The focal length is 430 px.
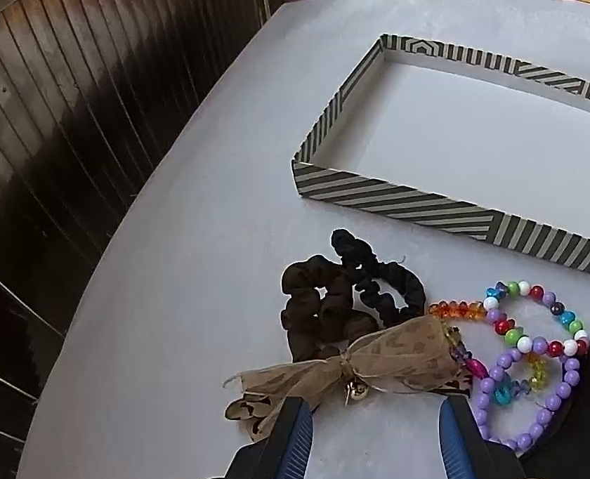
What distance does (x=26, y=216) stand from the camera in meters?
0.364

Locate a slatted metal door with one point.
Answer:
(26, 107)

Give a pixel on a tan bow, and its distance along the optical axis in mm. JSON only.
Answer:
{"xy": [363, 371], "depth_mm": 220}

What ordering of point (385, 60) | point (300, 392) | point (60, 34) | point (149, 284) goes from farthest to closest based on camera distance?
point (385, 60) > point (60, 34) > point (149, 284) > point (300, 392)

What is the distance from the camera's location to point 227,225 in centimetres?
33.3

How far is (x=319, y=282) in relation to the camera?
0.249m

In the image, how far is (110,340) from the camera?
0.941 feet

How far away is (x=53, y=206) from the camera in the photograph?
39.7 centimetres

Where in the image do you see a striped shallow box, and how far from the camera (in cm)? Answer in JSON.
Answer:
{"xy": [489, 223], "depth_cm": 26.9}

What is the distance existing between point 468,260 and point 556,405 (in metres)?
0.120

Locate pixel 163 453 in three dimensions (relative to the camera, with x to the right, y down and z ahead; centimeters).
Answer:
(-8.6, 12.6, 23.3)

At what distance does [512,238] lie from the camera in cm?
26.9

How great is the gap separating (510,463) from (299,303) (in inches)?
6.97

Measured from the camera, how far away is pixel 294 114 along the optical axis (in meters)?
0.408

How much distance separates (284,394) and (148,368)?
10.8cm

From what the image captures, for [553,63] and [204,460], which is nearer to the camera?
[204,460]

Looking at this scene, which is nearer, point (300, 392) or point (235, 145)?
point (300, 392)

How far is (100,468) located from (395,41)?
47.0 centimetres

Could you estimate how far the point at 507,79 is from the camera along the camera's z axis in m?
0.398

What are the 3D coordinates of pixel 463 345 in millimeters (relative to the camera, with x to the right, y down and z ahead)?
(103, 64, 244)
